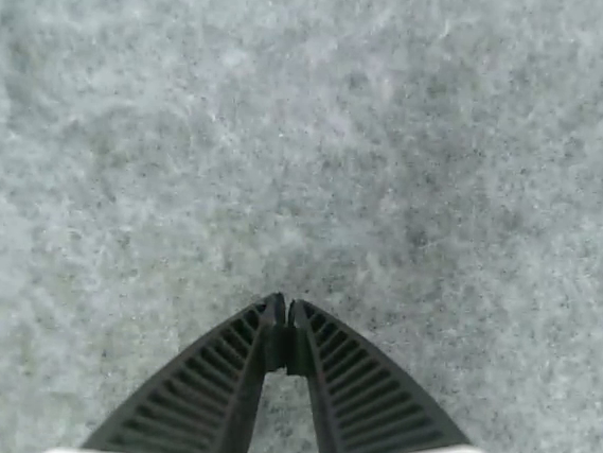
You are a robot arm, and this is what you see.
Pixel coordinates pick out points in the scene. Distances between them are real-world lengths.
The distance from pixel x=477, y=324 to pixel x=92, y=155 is 126 millimeters.
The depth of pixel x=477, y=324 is 147 millimeters.
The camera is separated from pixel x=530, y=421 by 143 millimeters.
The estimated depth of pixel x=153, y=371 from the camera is 133 millimeters.
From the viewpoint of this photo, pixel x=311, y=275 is 143 millimeters away.
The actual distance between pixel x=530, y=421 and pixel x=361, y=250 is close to 74 millimeters.
